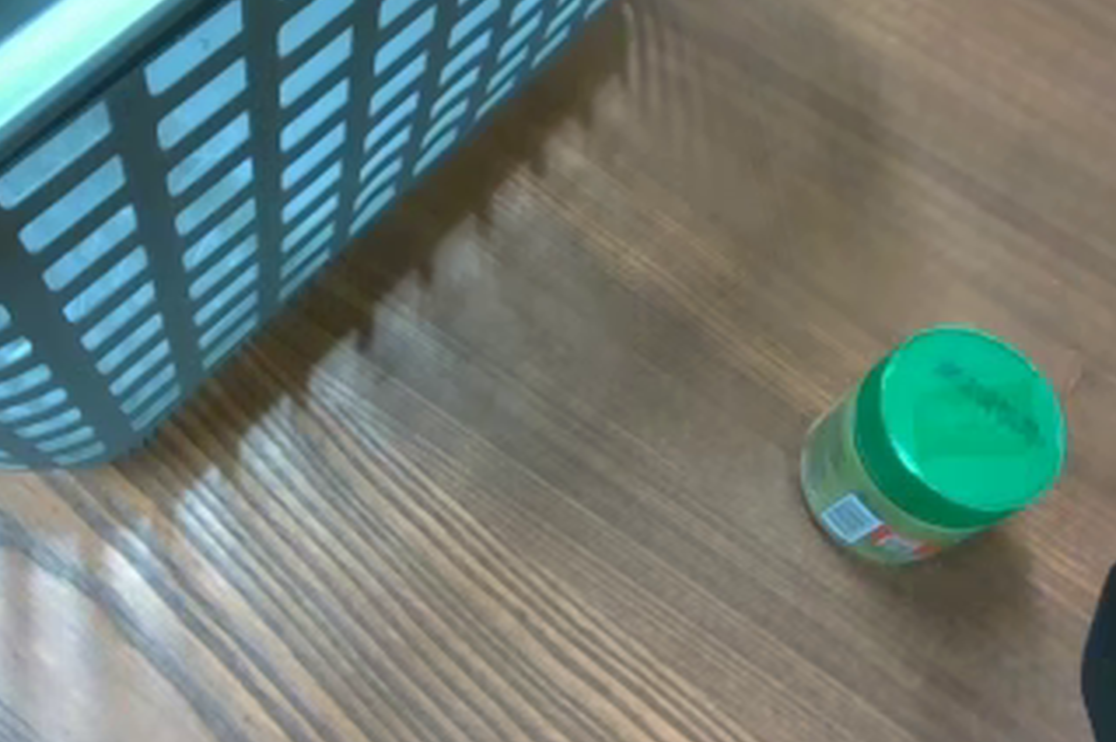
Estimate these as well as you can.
[request] For someone facing the lens head-on, which arm, right or left, could reach the jar without crossing their body?
A) right B) left
[reply] B) left
[request] To group a napkin with the jar, which side of the photo, left or right, should it be placed on?
A) left B) right
[reply] B) right
